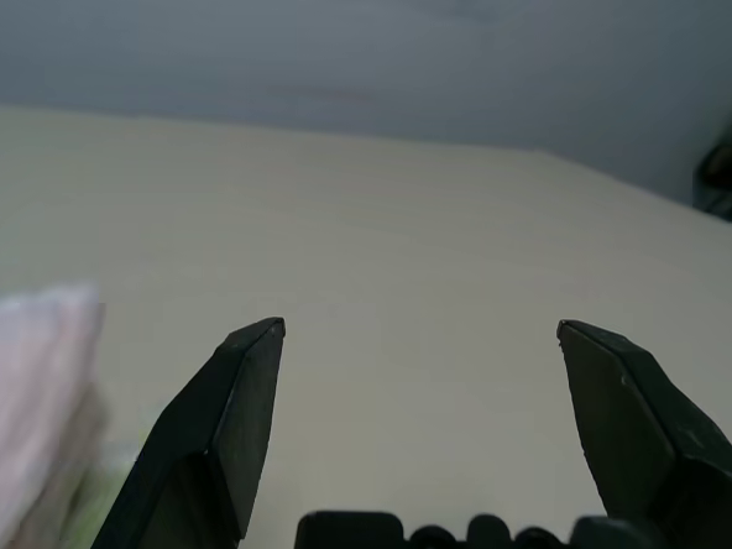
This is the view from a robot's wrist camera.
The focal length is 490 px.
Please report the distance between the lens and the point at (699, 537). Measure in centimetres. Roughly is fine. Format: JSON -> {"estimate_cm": 7}
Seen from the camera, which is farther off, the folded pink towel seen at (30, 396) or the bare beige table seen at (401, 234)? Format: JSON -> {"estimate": "bare beige table"}
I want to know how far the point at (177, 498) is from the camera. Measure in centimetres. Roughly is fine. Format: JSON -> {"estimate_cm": 8}
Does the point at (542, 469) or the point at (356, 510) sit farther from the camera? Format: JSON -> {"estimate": "point at (542, 469)"}
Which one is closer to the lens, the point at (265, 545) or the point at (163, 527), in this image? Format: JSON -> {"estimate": "point at (163, 527)"}
